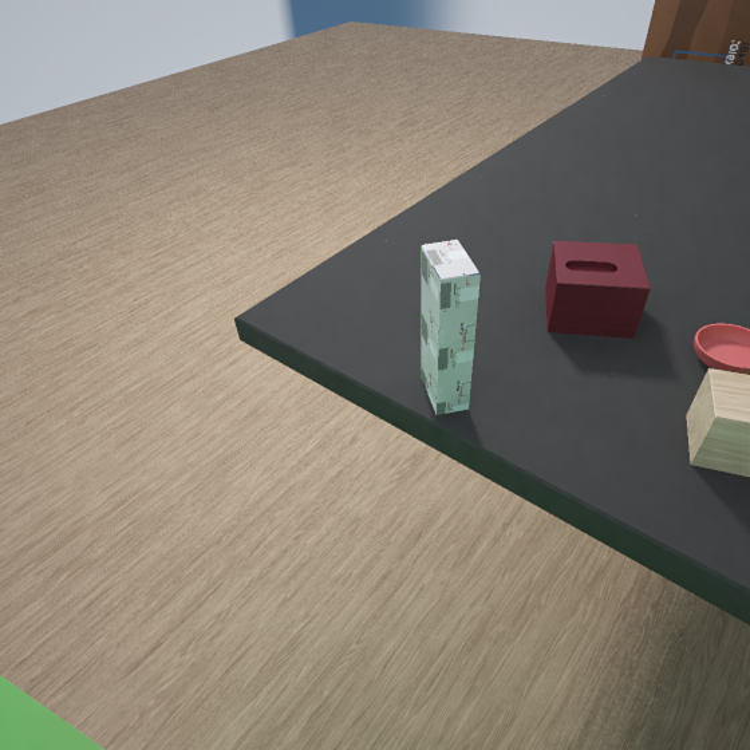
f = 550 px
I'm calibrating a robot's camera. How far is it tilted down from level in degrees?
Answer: 42°.
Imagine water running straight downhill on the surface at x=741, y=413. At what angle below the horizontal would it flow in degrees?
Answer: 0°.
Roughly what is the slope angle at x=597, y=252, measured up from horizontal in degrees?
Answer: 0°.
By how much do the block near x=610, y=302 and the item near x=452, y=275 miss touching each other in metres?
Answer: 0.100 meters.
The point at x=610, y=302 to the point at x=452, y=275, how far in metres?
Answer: 0.183 meters.
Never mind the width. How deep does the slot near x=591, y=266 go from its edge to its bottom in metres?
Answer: 0.006 meters.
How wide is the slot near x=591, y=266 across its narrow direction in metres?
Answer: 0.017 meters.
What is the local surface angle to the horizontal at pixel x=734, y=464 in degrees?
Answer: 90°.
